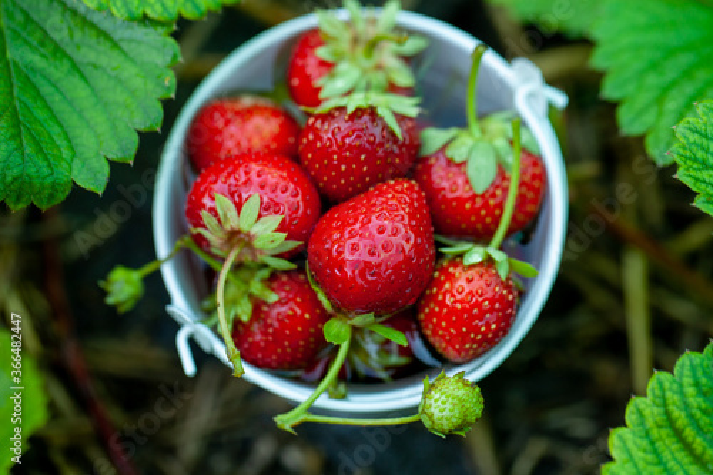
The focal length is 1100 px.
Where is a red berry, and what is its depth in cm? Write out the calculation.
Pixel: (374, 250)
Endpoints: (334, 304), (419, 189)
Apparent span = sqrt((419 - 334)**2 + (304 - 189)**2) = 143 px
True span ~ 3.4 cm
Distance = focal length * true span / apparent span = 1100 * 3.4 / 143 = 26.2 cm
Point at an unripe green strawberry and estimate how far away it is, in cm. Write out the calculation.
Pixel: (449, 404)
Endpoints: (421, 417), (479, 392)
Apparent span = sqrt((479 - 421)**2 + (417 - 392)**2) = 63 px
True span ~ 1.4 cm
Distance = focal length * true span / apparent span = 1100 * 1.4 / 63 = 24.4 cm
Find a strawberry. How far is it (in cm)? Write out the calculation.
Pixel: (475, 288)
Endpoints: (449, 360), (518, 120)
Apparent span = sqrt((518 - 449)**2 + (360 - 120)**2) = 250 px
True span ~ 6.1 cm
Distance = focal length * true span / apparent span = 1100 * 6.1 / 250 = 26.8 cm
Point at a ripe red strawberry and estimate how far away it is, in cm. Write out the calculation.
Pixel: (476, 173)
Endpoints: (476, 47), (486, 238)
Apparent span = sqrt((486 - 476)**2 + (238 - 47)**2) = 191 px
True span ~ 4.9 cm
Distance = focal length * true span / apparent span = 1100 * 4.9 / 191 = 28.2 cm
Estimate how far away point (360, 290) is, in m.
0.255
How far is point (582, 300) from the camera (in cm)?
36.5
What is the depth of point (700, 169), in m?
0.266
